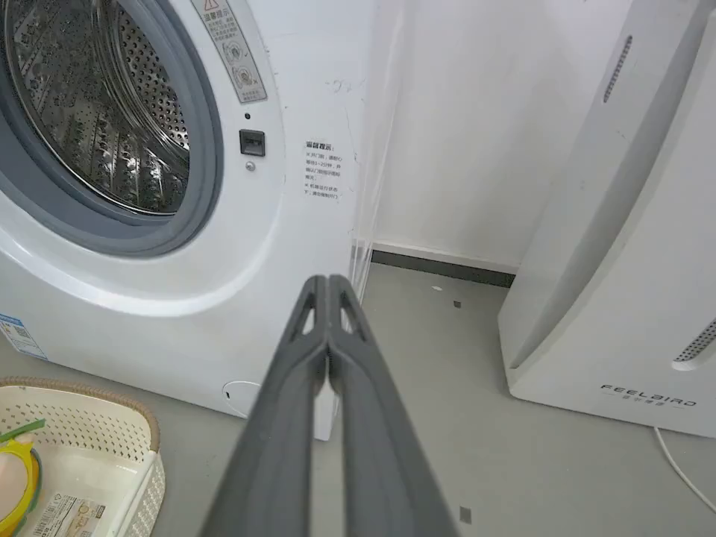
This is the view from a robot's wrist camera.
Operator: Let me know the depth of the paper label seen at (x=68, y=515).
a. 453 millimetres
b. 320 millimetres
Robot: a
Operator: Looking at this photo, what's the depth of the basket seen at (x=68, y=433)?
a. 156 millimetres
b. 276 millimetres
c. 486 millimetres
Robot: c
Operator: What distance is the spot at pixel (x=501, y=164) from the camera at?
a. 782 millimetres
b. 7104 millimetres
c. 3404 millimetres
d. 1632 millimetres
Robot: a
Operator: Does the camera see the spot at pixel (x=635, y=456) at a greater distance than the spot at pixel (x=706, y=324)?
a. Yes
b. No
Robot: a
Operator: Tell me how far into the scene the spot at pixel (x=260, y=61) sits, measured from the camera.
a. 274 millimetres
b. 103 millimetres
c. 168 millimetres
d. 446 millimetres
Robot: a
Operator: please estimate depth for the spot at pixel (x=232, y=107)
a. 300 millimetres
b. 139 millimetres
Robot: a
Operator: What depth would a depth sensor at the camera report for the spot at pixel (x=9, y=89)?
a. 404 millimetres
b. 52 millimetres
c. 103 millimetres
d. 204 millimetres
Robot: a
Operator: Please give distance of the paper label seen at (x=68, y=515) from the basket seen at (x=68, y=433).
a. 75 millimetres
b. 52 millimetres
c. 108 millimetres
Robot: c
